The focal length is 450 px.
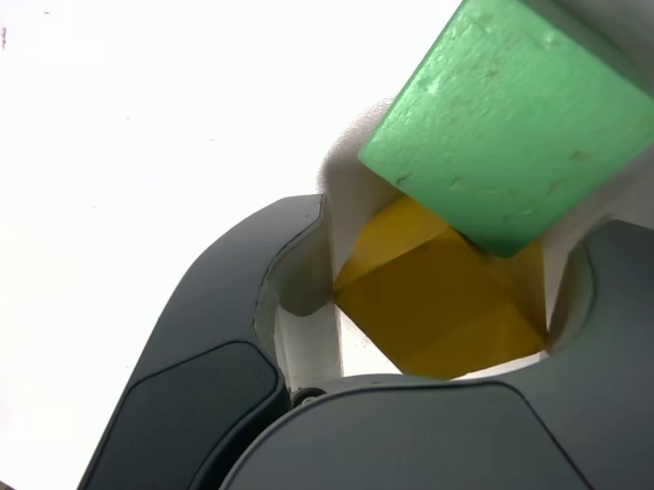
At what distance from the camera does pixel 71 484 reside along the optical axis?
46.5 centimetres

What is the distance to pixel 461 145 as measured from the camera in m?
0.084

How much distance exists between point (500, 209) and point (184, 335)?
6.5 centimetres

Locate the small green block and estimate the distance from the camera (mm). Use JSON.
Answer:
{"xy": [515, 125], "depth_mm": 79}

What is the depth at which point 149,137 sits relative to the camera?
0.162m

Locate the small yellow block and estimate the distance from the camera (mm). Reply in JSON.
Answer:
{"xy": [438, 298], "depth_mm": 106}

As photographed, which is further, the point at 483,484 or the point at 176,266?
the point at 176,266

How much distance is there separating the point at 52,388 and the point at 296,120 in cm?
31.2

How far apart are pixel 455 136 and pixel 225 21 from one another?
0.082 meters

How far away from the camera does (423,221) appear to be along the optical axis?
109 millimetres

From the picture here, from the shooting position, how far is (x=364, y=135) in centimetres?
13.3

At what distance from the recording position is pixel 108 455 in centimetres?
6.2

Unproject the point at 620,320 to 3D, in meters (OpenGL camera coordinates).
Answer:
(0.045, -0.012, -0.068)

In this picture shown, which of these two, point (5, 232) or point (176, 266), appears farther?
point (5, 232)

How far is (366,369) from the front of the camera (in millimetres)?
195

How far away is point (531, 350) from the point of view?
0.345ft

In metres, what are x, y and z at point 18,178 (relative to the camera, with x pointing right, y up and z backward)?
(-0.141, 0.030, -0.201)

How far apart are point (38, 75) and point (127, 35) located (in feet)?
0.160

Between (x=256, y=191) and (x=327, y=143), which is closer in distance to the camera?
(x=327, y=143)
